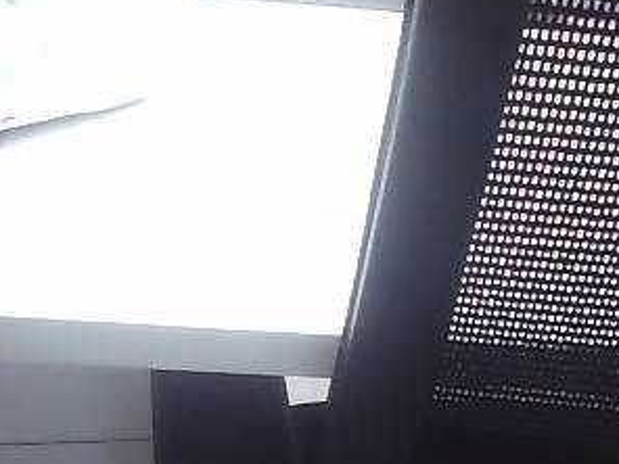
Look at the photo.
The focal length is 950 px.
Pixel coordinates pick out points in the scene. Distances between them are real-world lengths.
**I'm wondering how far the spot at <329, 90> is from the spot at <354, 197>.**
about 19.8 cm

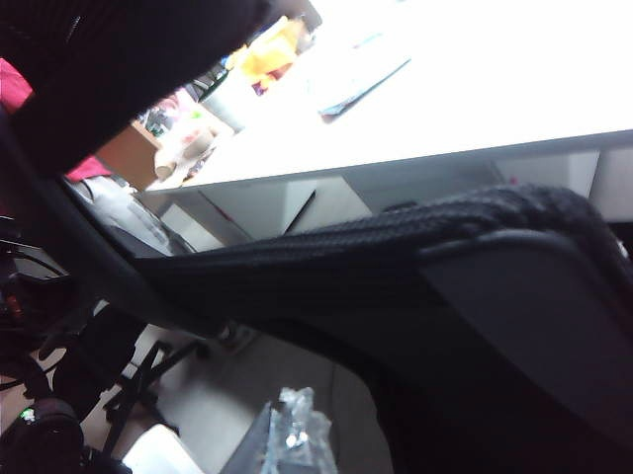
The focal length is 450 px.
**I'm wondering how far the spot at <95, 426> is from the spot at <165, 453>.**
about 198.3 cm

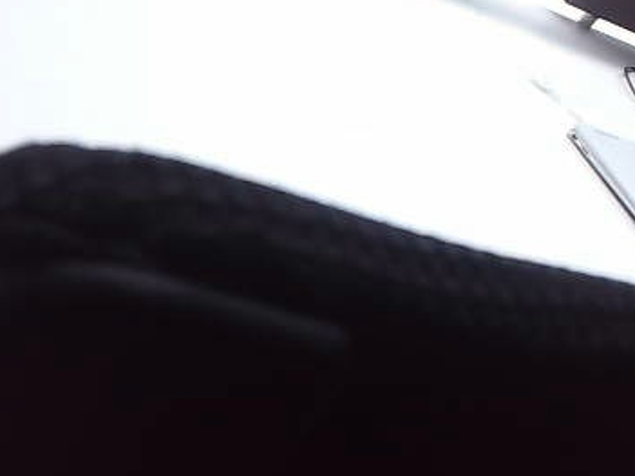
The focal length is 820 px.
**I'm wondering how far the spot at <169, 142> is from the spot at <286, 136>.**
about 10.4 cm

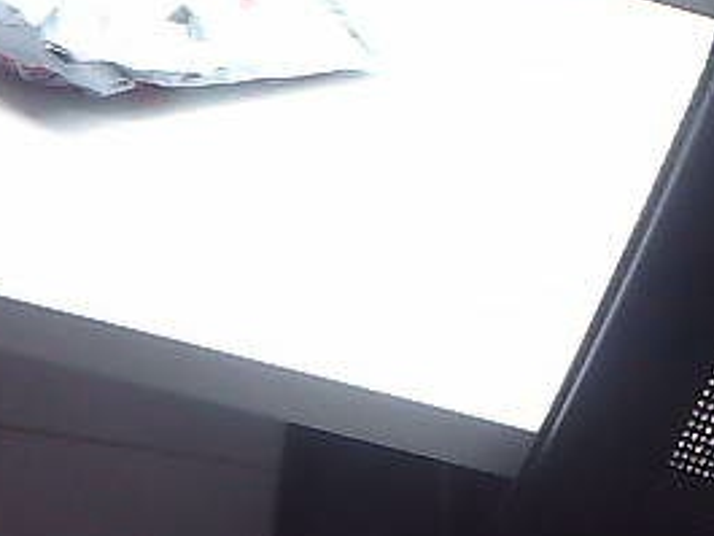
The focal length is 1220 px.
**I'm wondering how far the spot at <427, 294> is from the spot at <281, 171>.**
about 11.2 cm

